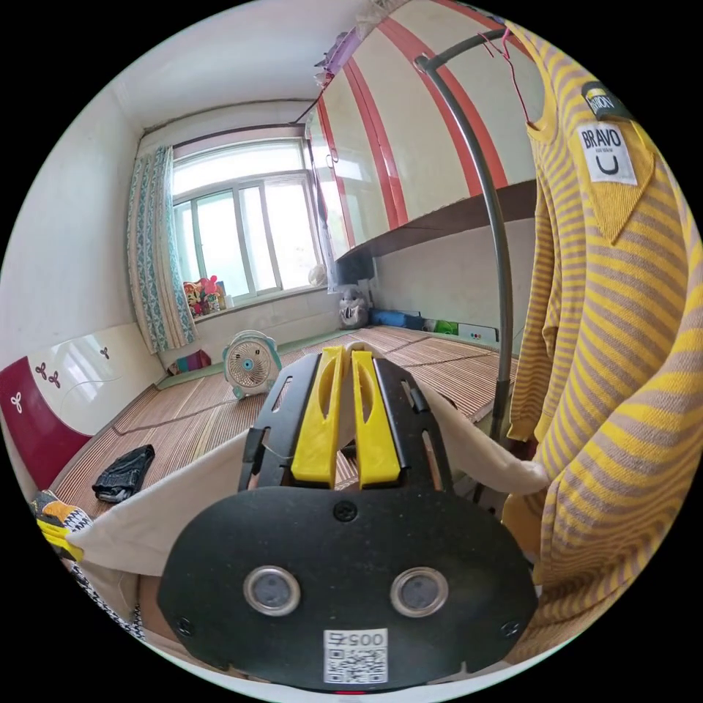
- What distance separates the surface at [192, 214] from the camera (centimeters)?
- 145 cm
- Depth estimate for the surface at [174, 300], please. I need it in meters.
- 1.33 m
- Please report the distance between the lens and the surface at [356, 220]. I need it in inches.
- 43 in
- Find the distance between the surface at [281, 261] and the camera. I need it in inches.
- 78 in
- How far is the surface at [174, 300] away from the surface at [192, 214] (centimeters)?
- 102 cm
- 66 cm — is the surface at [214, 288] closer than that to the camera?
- no
